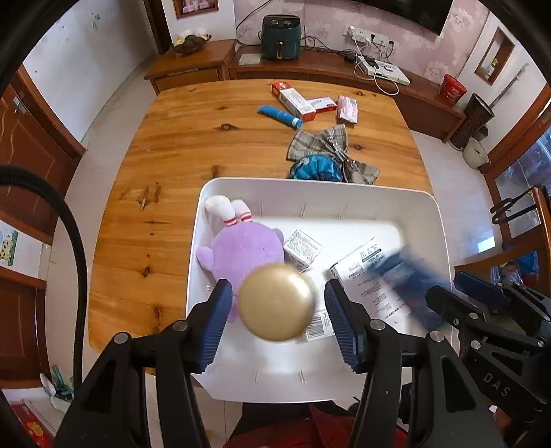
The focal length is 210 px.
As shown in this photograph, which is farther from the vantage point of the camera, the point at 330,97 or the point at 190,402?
the point at 330,97

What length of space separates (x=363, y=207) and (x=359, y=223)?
0.033 m

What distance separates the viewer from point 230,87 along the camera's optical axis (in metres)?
0.383

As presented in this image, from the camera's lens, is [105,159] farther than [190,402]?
Yes

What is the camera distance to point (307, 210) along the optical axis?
0.898 feet

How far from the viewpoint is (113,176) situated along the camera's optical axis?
1010 millimetres

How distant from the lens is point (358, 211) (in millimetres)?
274

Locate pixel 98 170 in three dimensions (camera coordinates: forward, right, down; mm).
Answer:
(1032, -1203, -410)

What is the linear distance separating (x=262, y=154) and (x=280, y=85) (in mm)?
188

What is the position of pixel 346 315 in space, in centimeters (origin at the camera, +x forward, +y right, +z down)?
(8.2, 3.1, 3.7)

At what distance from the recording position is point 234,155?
323 millimetres

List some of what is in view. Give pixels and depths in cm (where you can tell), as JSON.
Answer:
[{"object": "blue tube", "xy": [279, 116], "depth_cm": 34.0}, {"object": "purple plush toy", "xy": [246, 246]}, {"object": "plaid cloth", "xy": [325, 145]}, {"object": "low cabinet", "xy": [310, 69]}, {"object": "gold round tin", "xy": [276, 302], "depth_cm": 10.9}, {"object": "small grey box", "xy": [302, 248], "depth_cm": 24.7}]

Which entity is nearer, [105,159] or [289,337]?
[289,337]

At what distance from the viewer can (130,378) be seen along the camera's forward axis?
0.046m

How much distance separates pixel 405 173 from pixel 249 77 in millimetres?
1015

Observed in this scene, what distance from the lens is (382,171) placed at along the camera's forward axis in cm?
31.3

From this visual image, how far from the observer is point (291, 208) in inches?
10.63

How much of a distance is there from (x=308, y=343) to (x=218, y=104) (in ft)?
1.463
